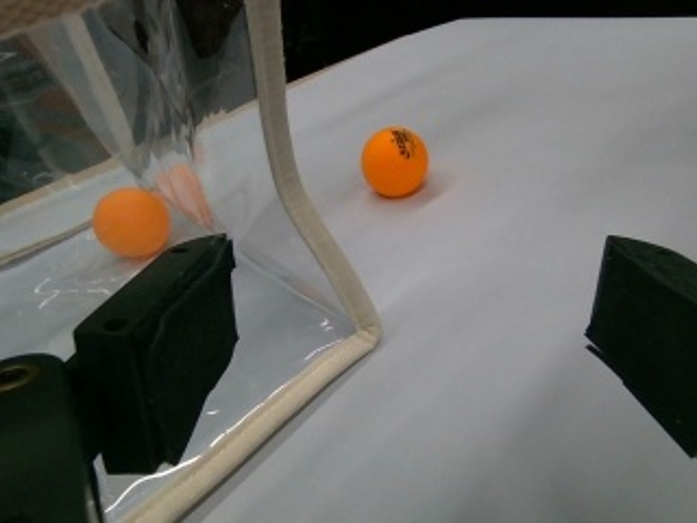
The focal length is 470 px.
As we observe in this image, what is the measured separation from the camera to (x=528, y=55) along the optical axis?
46.8 centimetres

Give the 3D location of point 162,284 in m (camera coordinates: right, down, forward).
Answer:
(-0.033, 0.004, 0.086)

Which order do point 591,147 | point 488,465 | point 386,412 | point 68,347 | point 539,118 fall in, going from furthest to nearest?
point 539,118 > point 591,147 > point 68,347 > point 386,412 > point 488,465

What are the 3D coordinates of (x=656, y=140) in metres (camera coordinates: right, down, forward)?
(0.192, -0.076, 0.280)

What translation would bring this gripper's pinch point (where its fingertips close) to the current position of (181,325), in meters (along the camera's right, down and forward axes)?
(-0.046, 0.009, -0.028)

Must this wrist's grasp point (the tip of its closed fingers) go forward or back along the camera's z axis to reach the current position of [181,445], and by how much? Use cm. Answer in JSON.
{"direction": "back", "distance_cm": 2.8}

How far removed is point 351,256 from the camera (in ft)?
0.80

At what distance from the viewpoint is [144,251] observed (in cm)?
27.8

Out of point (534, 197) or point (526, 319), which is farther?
point (534, 197)

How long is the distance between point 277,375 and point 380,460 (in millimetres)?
57

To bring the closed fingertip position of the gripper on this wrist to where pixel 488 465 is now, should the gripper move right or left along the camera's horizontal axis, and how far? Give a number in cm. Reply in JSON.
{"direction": "right", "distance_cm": 2.5}

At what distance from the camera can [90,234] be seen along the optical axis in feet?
1.06

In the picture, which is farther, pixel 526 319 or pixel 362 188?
pixel 362 188

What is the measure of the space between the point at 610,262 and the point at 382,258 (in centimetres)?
16.0

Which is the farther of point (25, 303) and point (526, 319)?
point (25, 303)

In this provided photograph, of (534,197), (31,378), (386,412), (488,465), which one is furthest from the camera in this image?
(534,197)

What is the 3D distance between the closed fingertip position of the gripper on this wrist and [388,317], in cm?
9.5

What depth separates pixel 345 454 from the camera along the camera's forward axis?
156 millimetres

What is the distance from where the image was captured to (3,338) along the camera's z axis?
0.25 metres

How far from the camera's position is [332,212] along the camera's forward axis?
0.28 m

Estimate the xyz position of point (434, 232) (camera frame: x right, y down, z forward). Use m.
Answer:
(0.046, -0.016, 0.247)

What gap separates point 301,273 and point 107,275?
0.385 feet

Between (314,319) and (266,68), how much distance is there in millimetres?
107

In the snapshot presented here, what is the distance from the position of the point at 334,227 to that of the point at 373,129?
0.14m

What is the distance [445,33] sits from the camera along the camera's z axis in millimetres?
603

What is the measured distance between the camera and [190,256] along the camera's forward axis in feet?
0.32

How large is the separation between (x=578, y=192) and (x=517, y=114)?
126 millimetres
